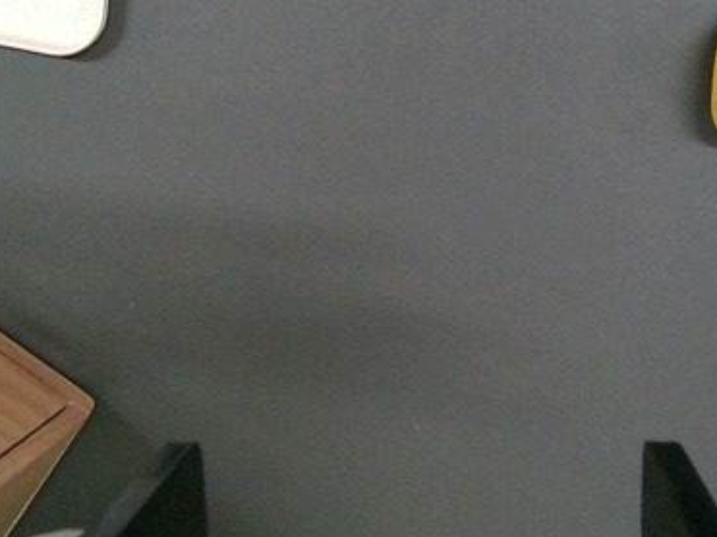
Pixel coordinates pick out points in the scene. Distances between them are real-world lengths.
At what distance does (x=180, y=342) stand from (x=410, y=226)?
0.637 feet

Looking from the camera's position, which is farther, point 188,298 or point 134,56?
point 188,298

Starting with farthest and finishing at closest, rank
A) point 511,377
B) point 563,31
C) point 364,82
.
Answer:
point 511,377
point 364,82
point 563,31

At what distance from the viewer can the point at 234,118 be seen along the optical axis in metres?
0.518

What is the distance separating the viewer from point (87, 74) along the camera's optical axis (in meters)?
0.528

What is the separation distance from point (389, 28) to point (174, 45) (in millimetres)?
146

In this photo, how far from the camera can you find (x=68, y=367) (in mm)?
601

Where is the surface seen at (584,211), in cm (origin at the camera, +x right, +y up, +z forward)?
(15.3, 3.8, 49.0)

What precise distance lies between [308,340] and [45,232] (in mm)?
205

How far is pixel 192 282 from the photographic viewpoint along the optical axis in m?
0.561

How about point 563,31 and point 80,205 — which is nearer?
point 563,31

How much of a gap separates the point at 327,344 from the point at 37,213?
0.228 meters

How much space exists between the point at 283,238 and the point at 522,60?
0.678ft

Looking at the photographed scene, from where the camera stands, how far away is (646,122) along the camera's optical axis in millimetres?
464

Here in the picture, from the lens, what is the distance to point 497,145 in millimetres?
488

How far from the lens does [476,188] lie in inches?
19.68

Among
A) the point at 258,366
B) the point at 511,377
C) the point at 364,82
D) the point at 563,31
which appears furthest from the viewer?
the point at 258,366

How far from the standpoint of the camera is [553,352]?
0.524m

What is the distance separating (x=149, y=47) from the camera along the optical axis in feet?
1.688

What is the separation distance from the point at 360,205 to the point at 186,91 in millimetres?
141

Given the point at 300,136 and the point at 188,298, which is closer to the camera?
the point at 300,136

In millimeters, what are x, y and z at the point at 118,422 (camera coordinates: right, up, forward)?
(-180, -115, 607)

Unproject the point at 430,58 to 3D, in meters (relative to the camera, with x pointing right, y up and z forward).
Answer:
(0.047, 0.138, 0.480)
